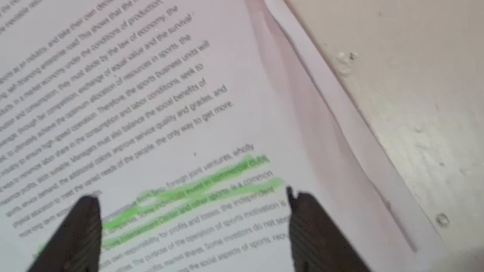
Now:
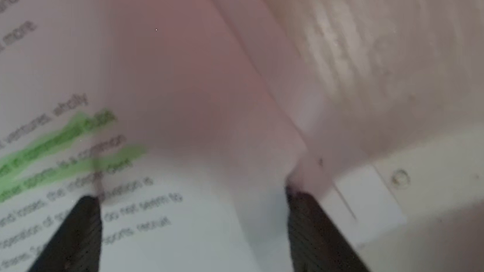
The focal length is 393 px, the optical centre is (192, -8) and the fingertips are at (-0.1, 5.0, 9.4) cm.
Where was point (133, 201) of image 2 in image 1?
[272, 217]
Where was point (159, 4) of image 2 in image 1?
[297, 97]
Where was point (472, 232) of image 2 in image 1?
out of view
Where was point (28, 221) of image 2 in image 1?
[206, 223]
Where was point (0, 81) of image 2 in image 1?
[208, 132]
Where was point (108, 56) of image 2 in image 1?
[267, 123]
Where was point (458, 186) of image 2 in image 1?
[483, 231]
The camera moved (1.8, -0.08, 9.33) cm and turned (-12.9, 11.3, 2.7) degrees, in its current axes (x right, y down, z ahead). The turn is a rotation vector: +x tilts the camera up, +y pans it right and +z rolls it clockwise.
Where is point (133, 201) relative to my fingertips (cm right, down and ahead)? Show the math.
In image 1: (272, 217)
Lens distortion: small
With the camera's turn undone = (272, 217) rotated by (12.9, -11.3, -2.7) degrees = (197, 106)
Shift in y = 106 - 201 = -95 px
Pixels from centre = 106 - (-8) = 114 px
Depth = (focal length × move down - pixels from centre × move ahead) / shift = (393 × (-0.08) - 114 × 9.33) / (-95) = (-31.44 - 1063.62) / (-95) = -1095.06 / (-95) = 11.5 cm
Right of the camera ≈ -1.7 cm
Down from the camera ≈ 5.7 cm
From the fingertips = (right, down, depth) - fingertips = (-1.7, 5.7, 11.5) - (-0.1, 5.0, 9.4) = (-1.6, 0.7, 2.1) cm
Between the fingers? no
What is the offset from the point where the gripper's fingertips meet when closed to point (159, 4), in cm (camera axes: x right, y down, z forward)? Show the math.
In image 1: (297, 97)
Lens distortion: small
With the camera's turn undone = (297, 97) rotated by (12.9, -11.3, -2.7) degrees = (217, 1)
Shift in x = 217 - 159 = 58 px
Pixels from centre = 217 - 192 = 25 px
Depth = (focal length × move right - pixels from centre × move ahead) / shift = (393 × 1.8 - 25 × 9.33) / 58 = (707.4 - 233.25) / 58 = 474.15 / 58 = 8.2 cm
Right of the camera = (x - centre x) × depth / focal length = (159 - 192) × 8.2 / 393 = -0.7 cm
Down from the camera = (y - centre y) × depth / focal length = (4 - (-8)) × 8.2 / 393 = 0.3 cm
From the fingertips = (right, down, depth) - fingertips = (-0.7, 0.3, 8.2) - (-0.1, 5.0, 9.4) = (-0.6, -4.7, -1.2) cm
Between the fingers? no
